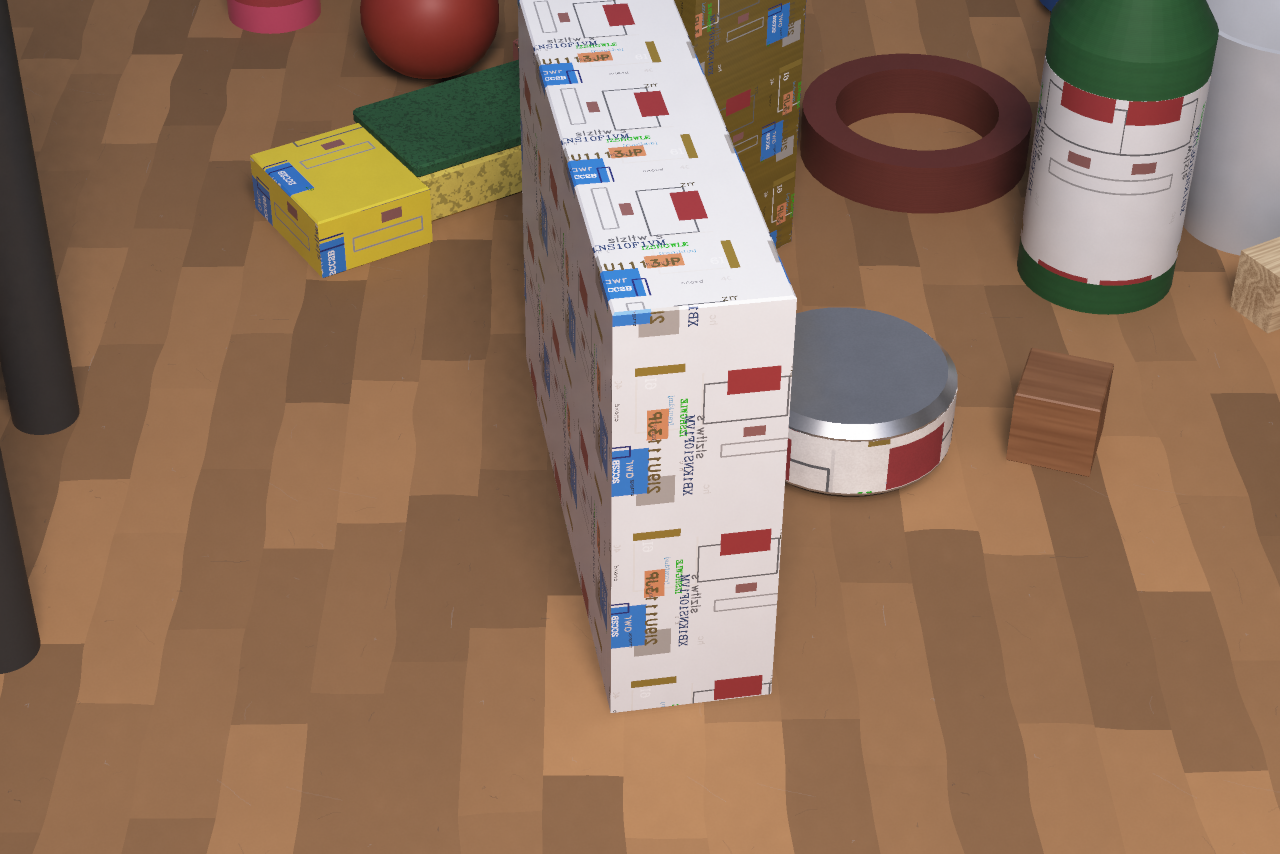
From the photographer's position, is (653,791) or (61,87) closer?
(653,791)

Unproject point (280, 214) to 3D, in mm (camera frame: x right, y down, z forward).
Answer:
(-159, -94, 995)

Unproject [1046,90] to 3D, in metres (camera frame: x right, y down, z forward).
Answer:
(0.167, -0.138, 0.927)

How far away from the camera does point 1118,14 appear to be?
88.9 centimetres

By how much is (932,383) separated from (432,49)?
346 millimetres

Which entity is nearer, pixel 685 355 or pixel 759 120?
pixel 685 355

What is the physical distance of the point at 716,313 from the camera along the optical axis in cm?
67.4

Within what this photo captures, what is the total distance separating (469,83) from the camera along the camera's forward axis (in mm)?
1050

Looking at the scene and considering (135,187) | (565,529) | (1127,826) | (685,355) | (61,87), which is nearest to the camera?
(685,355)

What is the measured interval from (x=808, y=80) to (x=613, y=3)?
12.25 inches

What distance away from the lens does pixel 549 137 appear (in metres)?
0.777

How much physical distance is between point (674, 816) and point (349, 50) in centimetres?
53.9

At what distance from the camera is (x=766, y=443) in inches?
27.89

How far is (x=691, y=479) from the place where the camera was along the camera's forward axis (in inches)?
28.03

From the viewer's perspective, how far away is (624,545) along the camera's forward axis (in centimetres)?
72.4

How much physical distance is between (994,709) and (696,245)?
0.657ft

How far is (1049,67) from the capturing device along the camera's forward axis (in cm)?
92.0

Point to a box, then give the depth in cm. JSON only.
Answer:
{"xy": [654, 350], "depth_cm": 67.8}
